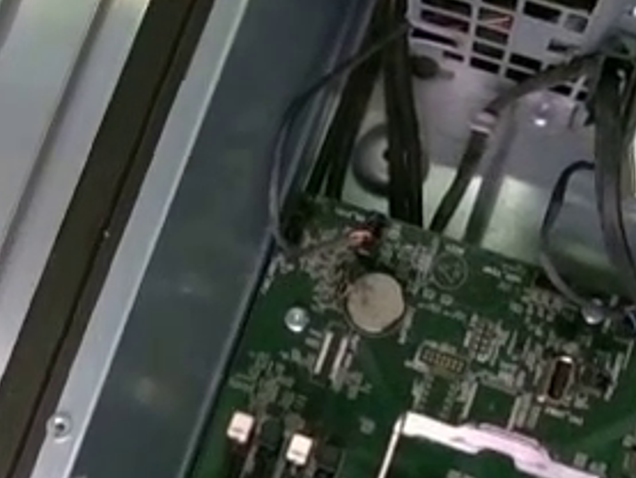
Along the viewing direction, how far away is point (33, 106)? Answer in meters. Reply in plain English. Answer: The z-distance from the camera to point (33, 106) is 0.356 m.
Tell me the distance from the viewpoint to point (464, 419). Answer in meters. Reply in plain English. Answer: From the lens, point (464, 419) is about 0.304 m away.
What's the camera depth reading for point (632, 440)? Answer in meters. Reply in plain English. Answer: The camera is separated from point (632, 440) by 0.300 m.
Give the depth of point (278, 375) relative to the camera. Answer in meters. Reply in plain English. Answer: The scene depth at point (278, 375) is 0.309 m.
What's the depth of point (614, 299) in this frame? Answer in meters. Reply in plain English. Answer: Looking through the camera, point (614, 299) is about 0.306 m away.
